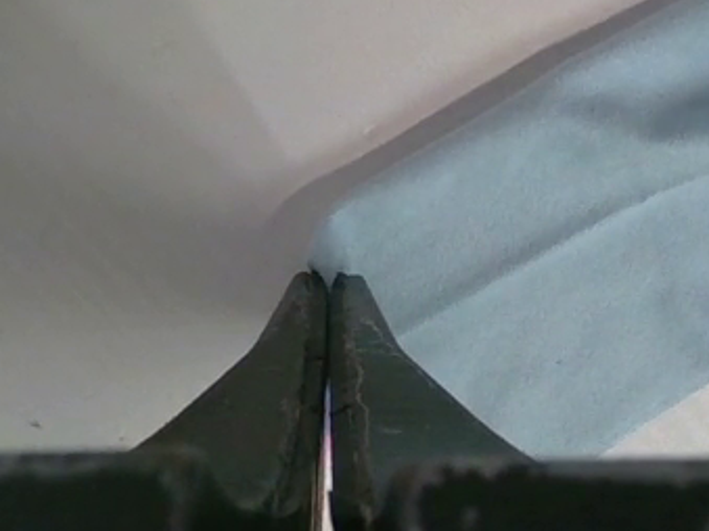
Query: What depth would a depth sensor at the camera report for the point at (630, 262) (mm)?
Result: 158
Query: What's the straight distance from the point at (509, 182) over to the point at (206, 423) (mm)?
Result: 80
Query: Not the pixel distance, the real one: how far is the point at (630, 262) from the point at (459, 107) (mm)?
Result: 41
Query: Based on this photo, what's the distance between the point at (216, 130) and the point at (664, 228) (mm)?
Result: 78
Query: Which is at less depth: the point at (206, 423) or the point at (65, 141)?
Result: point at (206, 423)
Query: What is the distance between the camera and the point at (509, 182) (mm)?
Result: 150
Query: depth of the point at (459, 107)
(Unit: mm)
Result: 148
